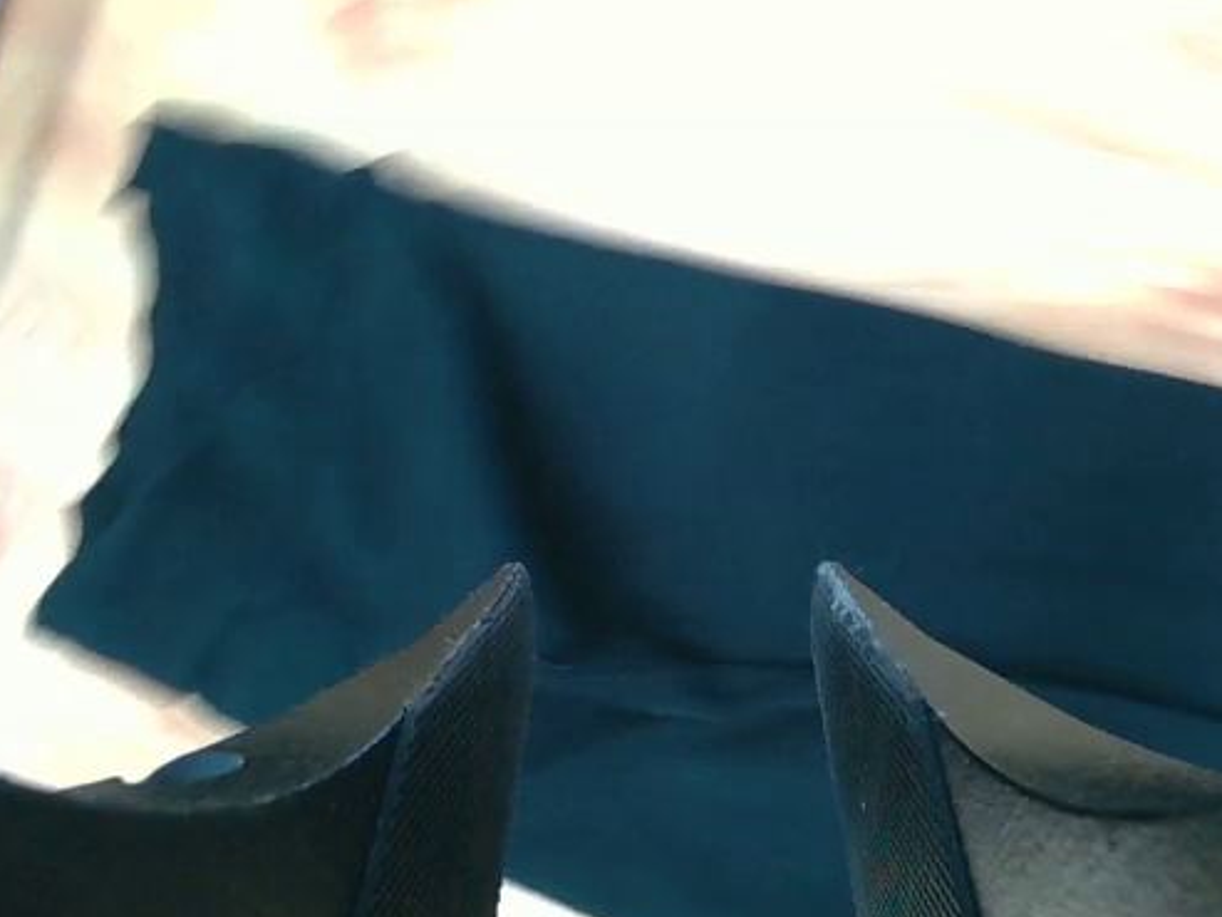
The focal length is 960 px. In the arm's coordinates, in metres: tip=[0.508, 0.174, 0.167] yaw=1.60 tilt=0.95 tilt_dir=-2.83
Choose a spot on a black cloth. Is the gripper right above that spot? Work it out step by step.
Black cloth: pixel (407, 392)
Going straight down, the gripper lands at: (851, 547)
Gap right in the picture ≈ -0.155 m
Gap up in the picture ≈ 0.051 m
Picture right, in the arm's axes = (cos(yaw), sin(yaw)) = (cos(1.60), sin(1.60)) = (-0.029, 1.000)
Picture up, in the arm's axes = (-sin(yaw), cos(yaw)) = (-1.000, -0.029)
Move = gap right × picture right + gap up × picture up = -0.155 × (-0.029, 1.000) + 0.051 × (-1.000, -0.029) = (-0.047, -0.156) m
Target = tip + move = (0.508, 0.174) + (-0.047, -0.156) = (0.461, 0.018) m
Distance to move = √((-0.047)² + (-0.156)²) = 0.163 m
Lined up (within 0.02 m)? 0.163 ≥ 0.02, so no
